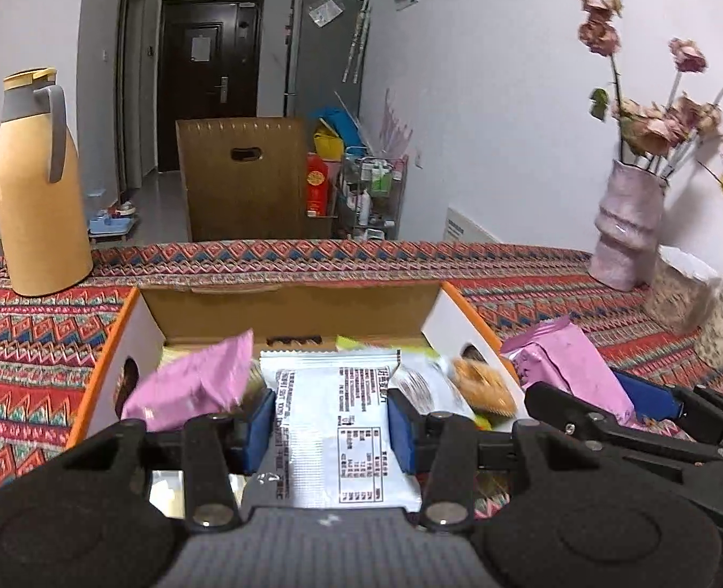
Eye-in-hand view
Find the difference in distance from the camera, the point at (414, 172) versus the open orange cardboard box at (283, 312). 156.5 cm
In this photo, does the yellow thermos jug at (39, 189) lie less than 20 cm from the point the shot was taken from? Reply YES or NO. NO
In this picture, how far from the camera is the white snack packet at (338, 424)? 13.3 cm
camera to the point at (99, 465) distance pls 7.2 cm
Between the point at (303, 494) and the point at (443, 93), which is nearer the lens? the point at (303, 494)
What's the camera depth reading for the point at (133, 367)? 29.6 cm
